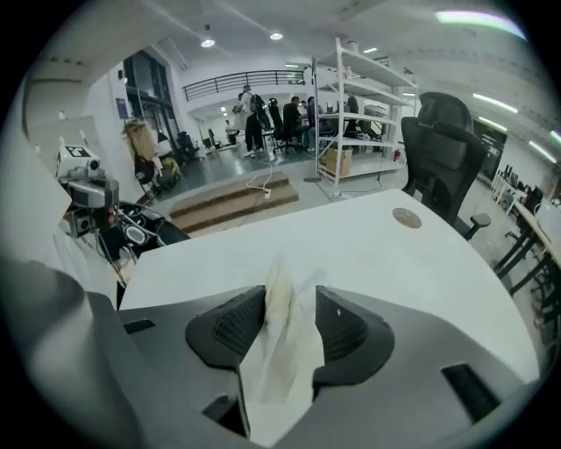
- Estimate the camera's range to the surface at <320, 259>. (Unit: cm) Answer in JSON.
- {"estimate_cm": 15.5}
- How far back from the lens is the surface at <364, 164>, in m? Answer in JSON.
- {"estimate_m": 2.162}
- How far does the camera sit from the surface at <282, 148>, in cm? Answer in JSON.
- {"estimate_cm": 291.9}
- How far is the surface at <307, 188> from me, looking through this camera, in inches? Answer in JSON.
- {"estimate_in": 77.1}
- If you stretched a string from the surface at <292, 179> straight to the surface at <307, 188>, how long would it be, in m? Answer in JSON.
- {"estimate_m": 0.404}
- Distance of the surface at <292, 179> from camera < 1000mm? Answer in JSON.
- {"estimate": false}
